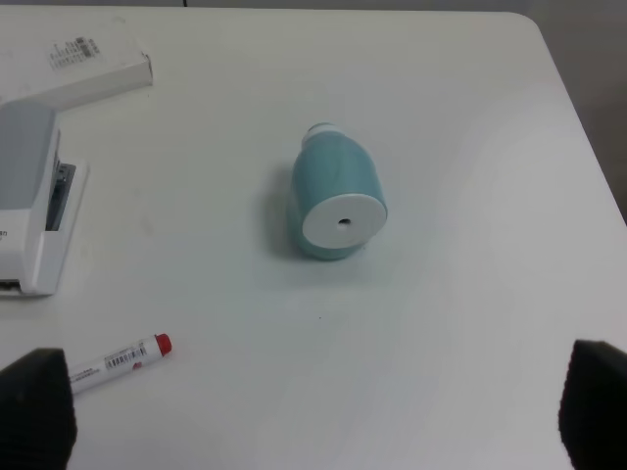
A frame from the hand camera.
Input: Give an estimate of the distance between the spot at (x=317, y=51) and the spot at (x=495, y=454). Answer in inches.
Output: 16.9 in
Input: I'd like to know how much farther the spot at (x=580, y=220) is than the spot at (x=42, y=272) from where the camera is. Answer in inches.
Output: 2.9 in
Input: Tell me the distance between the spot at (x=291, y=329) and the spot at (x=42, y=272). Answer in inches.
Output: 7.0 in
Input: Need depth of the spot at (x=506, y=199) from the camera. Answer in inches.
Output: 19.8 in
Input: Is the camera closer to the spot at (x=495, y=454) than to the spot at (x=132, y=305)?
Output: Yes
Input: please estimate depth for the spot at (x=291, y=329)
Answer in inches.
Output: 16.6 in
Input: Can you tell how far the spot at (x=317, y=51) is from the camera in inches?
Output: 24.5 in
